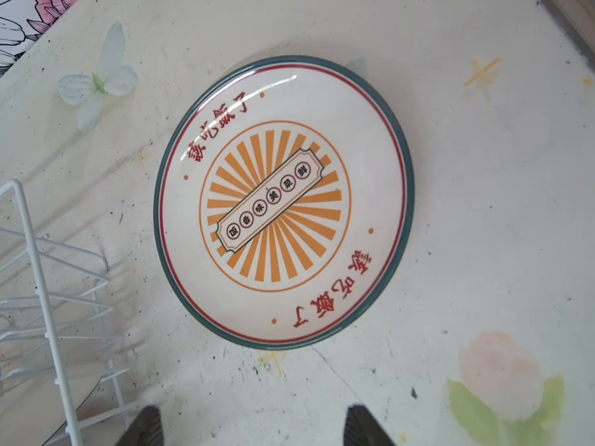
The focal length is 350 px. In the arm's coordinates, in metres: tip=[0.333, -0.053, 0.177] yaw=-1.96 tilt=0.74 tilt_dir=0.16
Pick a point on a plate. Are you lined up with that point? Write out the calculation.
Plate: at (285, 194)
Spot straight below the gripper: (352, 335)
Error right in the picture ≈ -0.044 m
Error up in the picture ≈ 0.094 m
Picture right, in the arm's axes = (cos(yaw), sin(yaw)) = (cos(-1.96), sin(-1.96)) = (-0.379, -0.925)
Picture up, in the arm's axes = (-sin(yaw), cos(yaw)) = (0.925, -0.379)
Move = error right × picture right + error up × picture up = -0.044 × (-0.379, -0.925) + 0.094 × (0.925, -0.379) = (0.104, 0.005) m
Goal = tip + move = (0.333, -0.053) + (0.104, 0.005) = (0.437, -0.048) m
Distance to move = √(0.104² + 0.005²) = 0.104 m
Lined up (within 0.02 m)? 0.104 ≥ 0.02, so no
